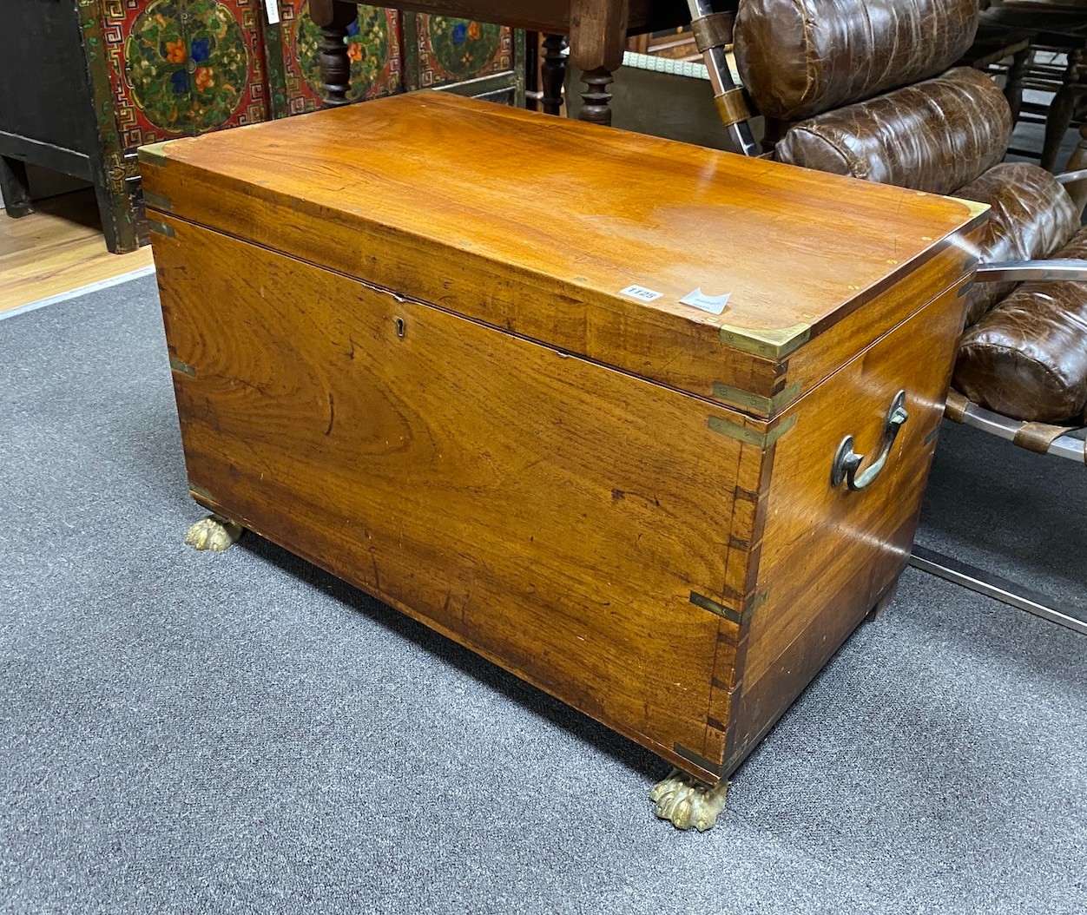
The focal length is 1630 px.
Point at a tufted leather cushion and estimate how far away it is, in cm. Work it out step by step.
Pixel: (910, 134)
Edges: (777, 154), (1010, 120)
Apparent size = sqrt((1010 - 777)^2 + (154 - 120)^2) = 235 px
Actual size ≈ 33.6 cm
Distance = focal length * actual size / apparent size = 1630 * 33.6 / 235 = 233.1 cm
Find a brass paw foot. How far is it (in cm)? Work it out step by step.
Pixel: (688, 801)
Edges: (649, 793), (724, 807)
Apparent size = sqrt((724 - 649)^2 + (807 - 793)^2) = 76 px
Actual size ≈ 8.6 cm
Distance = focal length * actual size / apparent size = 1630 * 8.6 / 76 = 184.4 cm
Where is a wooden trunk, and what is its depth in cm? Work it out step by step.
Pixel: (564, 388)
Edges: (154, 238), (917, 512)
Apparent size = sqrt((917 - 154)^2 + (512 - 238)^2) = 811 px
Actual size ≈ 92.5 cm
Distance = focal length * actual size / apparent size = 1630 * 92.5 / 811 = 185.9 cm
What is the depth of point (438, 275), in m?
1.791
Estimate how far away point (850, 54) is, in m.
2.187
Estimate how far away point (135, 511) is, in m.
2.382
